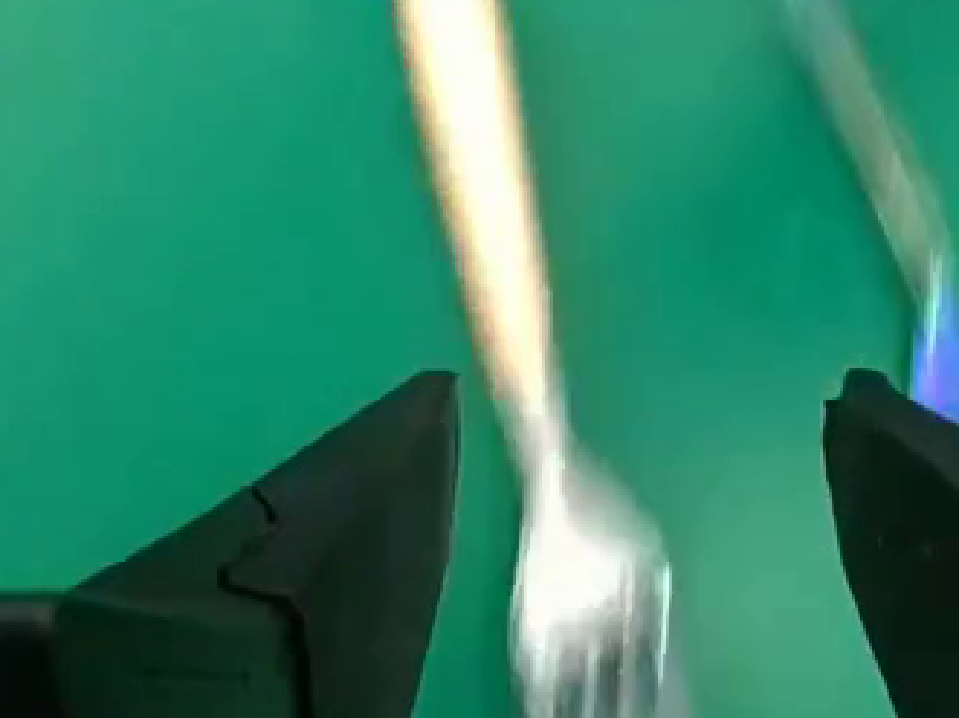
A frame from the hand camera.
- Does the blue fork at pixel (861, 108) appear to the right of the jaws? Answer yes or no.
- Yes.
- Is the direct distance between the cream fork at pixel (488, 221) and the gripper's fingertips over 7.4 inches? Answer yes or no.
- No.
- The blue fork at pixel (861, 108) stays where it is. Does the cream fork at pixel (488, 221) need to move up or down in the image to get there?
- Up.
